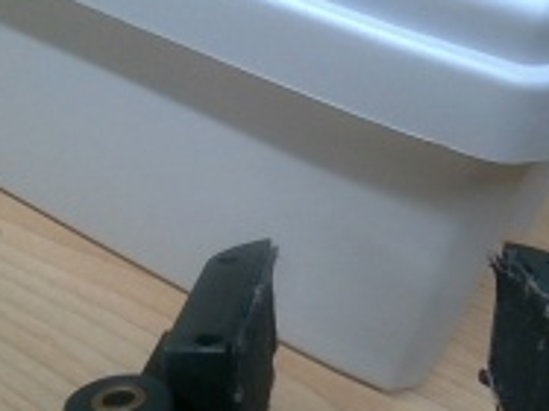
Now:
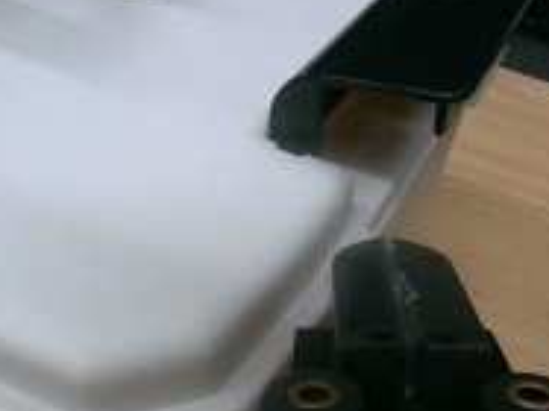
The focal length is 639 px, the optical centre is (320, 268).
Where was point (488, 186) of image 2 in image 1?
out of view
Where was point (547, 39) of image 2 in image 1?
out of view
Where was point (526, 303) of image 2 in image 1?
out of view
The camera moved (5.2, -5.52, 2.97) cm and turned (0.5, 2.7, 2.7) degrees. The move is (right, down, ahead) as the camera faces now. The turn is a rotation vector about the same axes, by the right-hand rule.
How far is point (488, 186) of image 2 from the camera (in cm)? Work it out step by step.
In image 1: out of view, so can't triangulate
Depth ≈ 32.8 cm
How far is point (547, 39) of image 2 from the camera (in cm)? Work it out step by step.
In image 1: out of view, so can't triangulate
Depth ≈ 164.4 cm
